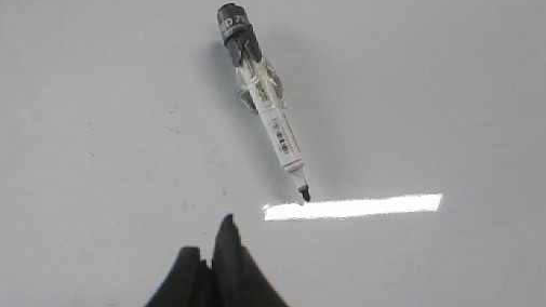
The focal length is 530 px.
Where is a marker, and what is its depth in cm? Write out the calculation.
Location: (262, 94)
Opposite edges: (231, 3), (287, 172)
Apparent span = sqrt((287 - 231)^2 + (172 - 3)^2) = 178 px
Physical span ≈ 11.4 cm
Depth = focal length * physical span / apparent span = 530 * 11.4 / 178 = 33.9 cm
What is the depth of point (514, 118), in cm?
35.7
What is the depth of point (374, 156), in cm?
35.4
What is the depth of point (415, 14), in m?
0.370
